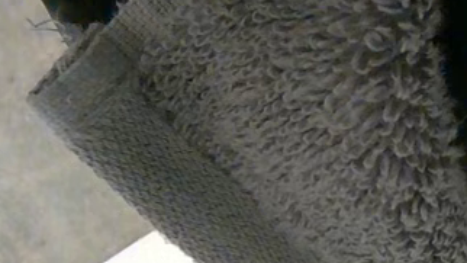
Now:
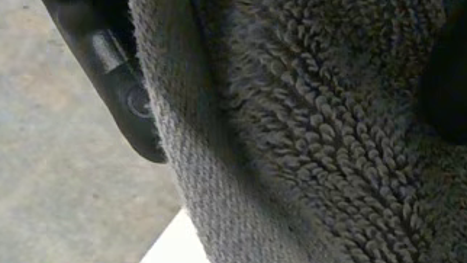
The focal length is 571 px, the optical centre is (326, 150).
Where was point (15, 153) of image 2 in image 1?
[58, 141]
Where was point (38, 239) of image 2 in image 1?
[48, 210]
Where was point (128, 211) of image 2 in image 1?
[122, 212]
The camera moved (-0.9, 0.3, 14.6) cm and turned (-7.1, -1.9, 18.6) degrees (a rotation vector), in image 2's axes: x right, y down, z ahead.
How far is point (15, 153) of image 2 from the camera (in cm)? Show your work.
Match in image 1: (58, 141)
Lens distortion: small
With the camera's turn undone = (58, 141) rotated by (7.1, 1.9, -18.6) degrees = (80, 154)
Parallax in x = 80 - 15 = 65 px
Pixels from centre = 80 - 326 = -246 px
Depth = (focal length * move right - pixels from centre * move ahead) / parallax = (571 * (-0.9) - (-246) * 14.6) / 65 = (-513.9 - (-3591.6)) / 65 = 3077.7 / 65 = 47.3 cm
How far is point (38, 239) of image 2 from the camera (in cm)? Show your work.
Match in image 1: (48, 210)
Lens distortion: small
With the camera's turn undone = (48, 210) rotated by (7.1, 1.9, -18.6) degrees = (96, 220)
Parallax in x = 96 - 38 = 58 px
Pixels from centre = 96 - 326 = -230 px
Depth = (focal length * move right - pixels from centre * move ahead) / parallax = (571 * (-0.9) - (-230) * 14.6) / 58 = (-513.9 - (-3358)) / 58 = 2844.1 / 58 = 49.0 cm
